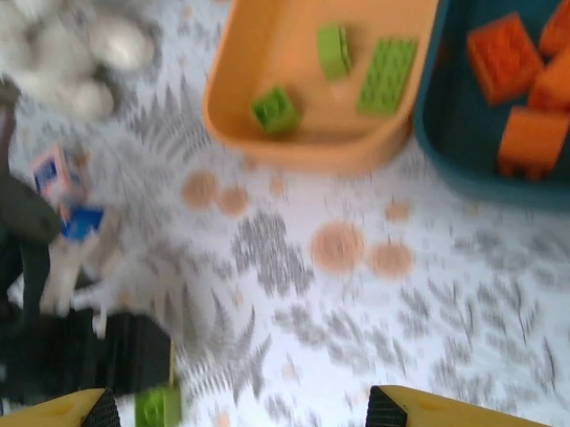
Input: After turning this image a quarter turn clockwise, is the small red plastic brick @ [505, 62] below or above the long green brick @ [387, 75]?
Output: below
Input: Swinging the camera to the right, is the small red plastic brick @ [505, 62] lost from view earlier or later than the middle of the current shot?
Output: later
